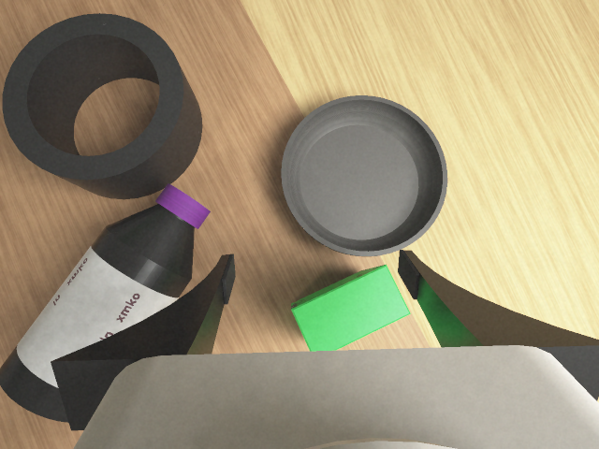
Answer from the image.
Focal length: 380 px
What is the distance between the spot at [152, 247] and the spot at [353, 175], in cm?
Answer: 13.7
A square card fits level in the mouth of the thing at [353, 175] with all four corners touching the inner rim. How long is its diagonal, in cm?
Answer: 10.0
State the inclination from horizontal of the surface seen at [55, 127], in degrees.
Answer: 90
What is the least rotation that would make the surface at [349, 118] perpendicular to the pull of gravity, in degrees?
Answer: 45
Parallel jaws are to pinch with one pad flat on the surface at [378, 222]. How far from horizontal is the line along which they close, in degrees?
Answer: 90
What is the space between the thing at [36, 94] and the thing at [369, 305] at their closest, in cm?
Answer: 11.5
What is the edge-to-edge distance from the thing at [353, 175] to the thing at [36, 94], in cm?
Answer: 6.1
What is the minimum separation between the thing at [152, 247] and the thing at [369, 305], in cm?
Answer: 6.1
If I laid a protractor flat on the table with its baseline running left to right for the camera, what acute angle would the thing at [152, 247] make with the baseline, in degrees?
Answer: 57
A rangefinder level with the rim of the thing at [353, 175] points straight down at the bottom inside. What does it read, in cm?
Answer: 1.8
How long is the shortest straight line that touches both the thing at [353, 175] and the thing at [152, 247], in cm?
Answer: 4.6
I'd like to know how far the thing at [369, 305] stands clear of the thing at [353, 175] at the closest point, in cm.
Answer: 0.7
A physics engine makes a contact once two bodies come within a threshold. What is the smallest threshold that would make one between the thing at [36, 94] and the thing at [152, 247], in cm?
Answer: 1.2
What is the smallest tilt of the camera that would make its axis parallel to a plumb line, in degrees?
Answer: 10
